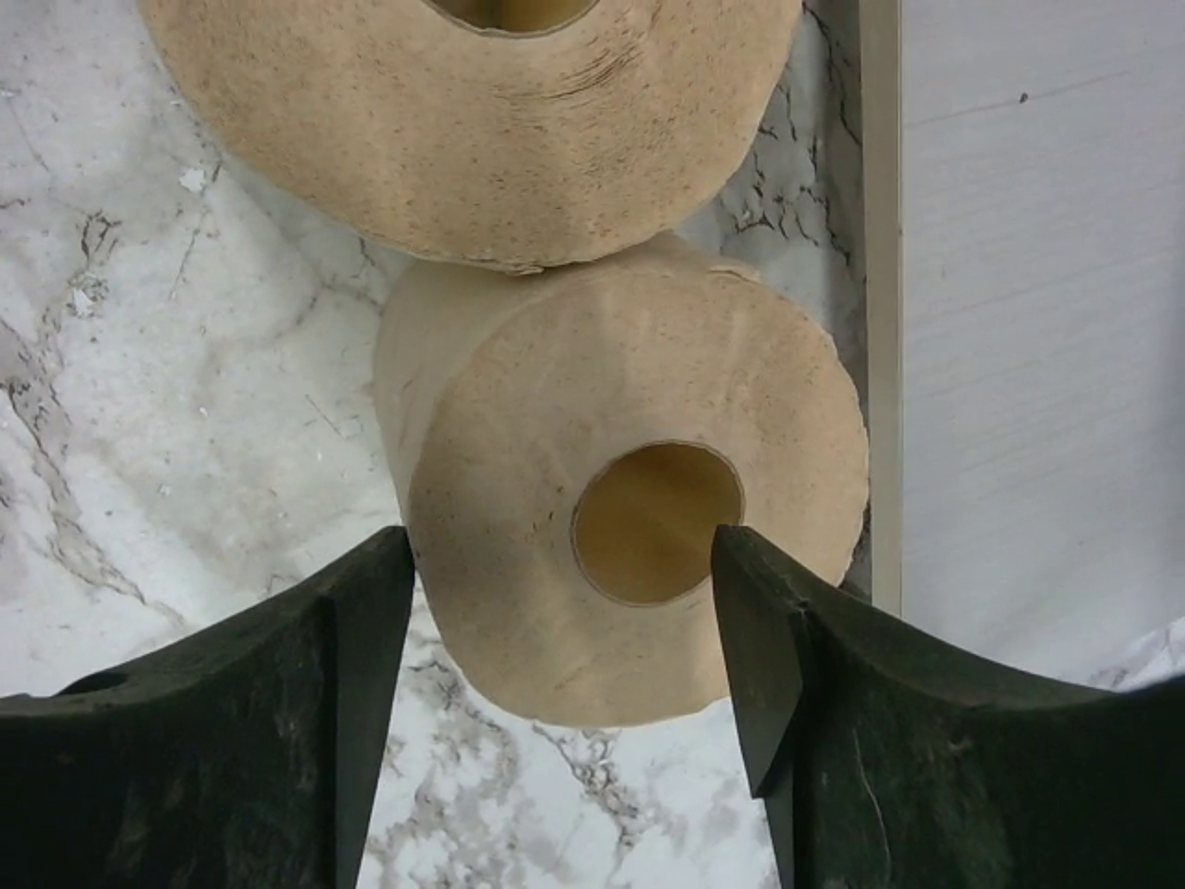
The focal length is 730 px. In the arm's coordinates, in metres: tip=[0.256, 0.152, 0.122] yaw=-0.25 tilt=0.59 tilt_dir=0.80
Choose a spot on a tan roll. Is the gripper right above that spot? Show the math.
Tan roll: pixel (558, 137)
Spot straight below the gripper: (560, 533)
Offset right in the picture ≈ 0.000 m
Offset up in the picture ≈ 0.075 m
Picture right, in the arm's axes = (cos(yaw), sin(yaw)) = (cos(-0.25), sin(-0.25)) = (0.969, -0.247)
Picture up, in the arm's axes = (-sin(yaw), cos(yaw)) = (0.247, 0.969)
Move = offset right × picture right + offset up × picture up = 0.000 × (0.969, -0.247) + 0.075 × (0.247, 0.969) = (0.019, 0.073) m
Goal = tip + move = (0.256, 0.152) + (0.019, 0.073) = (0.275, 0.225) m
Length of the move = √(0.019² + 0.073²) = 0.075 m
Lined up (within 0.02 m)? 0.075 ≥ 0.02, so no
